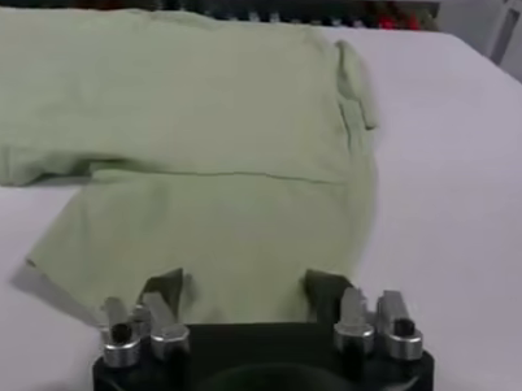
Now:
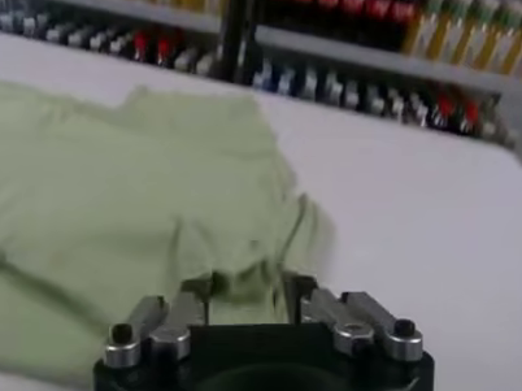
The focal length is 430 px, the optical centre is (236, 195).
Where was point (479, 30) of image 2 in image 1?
out of view
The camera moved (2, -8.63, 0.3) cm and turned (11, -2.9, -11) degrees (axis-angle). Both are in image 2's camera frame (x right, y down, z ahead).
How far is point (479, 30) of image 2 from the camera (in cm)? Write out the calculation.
In image 1: out of view, so can't triangulate
Estimated depth ≈ 119.9 cm
